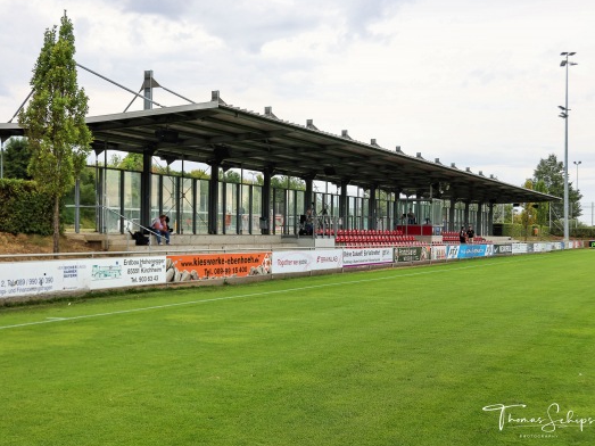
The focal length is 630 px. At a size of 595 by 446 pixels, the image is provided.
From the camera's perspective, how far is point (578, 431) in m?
5.79

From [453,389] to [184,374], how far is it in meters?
3.27

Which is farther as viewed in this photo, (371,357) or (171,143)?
(171,143)

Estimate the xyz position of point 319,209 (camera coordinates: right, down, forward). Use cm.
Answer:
(155, -94, 4549)

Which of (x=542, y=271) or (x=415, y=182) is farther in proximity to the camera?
(x=415, y=182)

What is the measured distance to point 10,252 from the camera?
19814 millimetres

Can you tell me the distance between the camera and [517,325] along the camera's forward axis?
12.3 metres

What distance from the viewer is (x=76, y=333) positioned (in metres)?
11.1

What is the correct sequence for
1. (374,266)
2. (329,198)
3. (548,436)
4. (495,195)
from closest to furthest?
(548,436)
(374,266)
(329,198)
(495,195)

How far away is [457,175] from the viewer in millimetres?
45078

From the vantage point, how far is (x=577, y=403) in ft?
21.9

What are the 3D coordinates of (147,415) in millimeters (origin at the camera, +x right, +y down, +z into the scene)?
(-1465, 1881, 6123)

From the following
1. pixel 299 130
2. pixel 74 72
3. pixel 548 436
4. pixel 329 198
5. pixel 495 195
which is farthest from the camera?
pixel 495 195

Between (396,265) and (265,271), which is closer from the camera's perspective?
(265,271)

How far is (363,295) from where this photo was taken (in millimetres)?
18251

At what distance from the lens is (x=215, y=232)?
33.7 m

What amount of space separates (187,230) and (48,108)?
13740mm

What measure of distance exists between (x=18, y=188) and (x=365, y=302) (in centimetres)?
1293

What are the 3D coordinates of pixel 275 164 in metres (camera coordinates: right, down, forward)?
(-1.30, -3.52, 37.89)

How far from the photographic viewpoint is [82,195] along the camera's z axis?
28.2 m

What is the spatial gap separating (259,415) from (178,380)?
71.2 inches

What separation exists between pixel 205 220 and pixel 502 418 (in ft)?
94.7

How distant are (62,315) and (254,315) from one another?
4.14 meters
